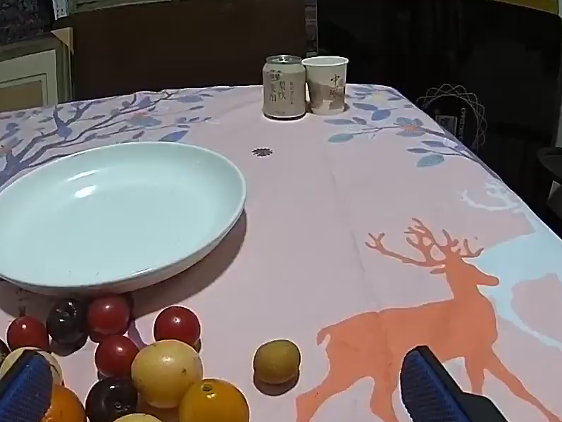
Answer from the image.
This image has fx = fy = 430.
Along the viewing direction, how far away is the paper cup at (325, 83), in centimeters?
62.2 cm
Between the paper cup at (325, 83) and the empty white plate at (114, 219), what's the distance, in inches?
15.5 in
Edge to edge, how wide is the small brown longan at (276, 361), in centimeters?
2.8 cm
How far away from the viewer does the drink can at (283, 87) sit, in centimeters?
61.6 cm
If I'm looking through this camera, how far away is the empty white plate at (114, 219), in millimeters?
413 mm
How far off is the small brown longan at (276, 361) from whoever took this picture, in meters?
0.243 m
